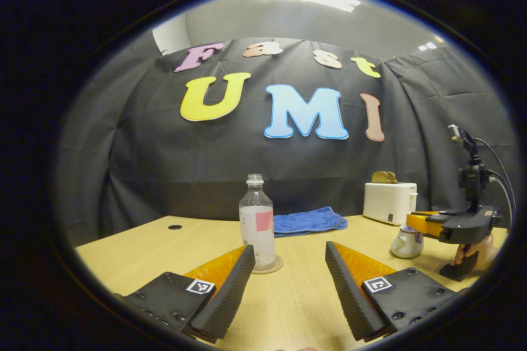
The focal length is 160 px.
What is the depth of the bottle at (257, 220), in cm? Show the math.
Real size: about 5.8 cm
Edge pixels: (240, 222), (273, 220)
Size in the image = sqrt((273 - 240)^2 + (222 - 220)^2) = 33 px
Depth = focal length * real size / size in the image = 160 * 5.8 / 33 = 28.1 cm
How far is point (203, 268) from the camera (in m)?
0.08
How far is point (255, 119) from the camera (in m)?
0.62
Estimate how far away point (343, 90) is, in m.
0.68
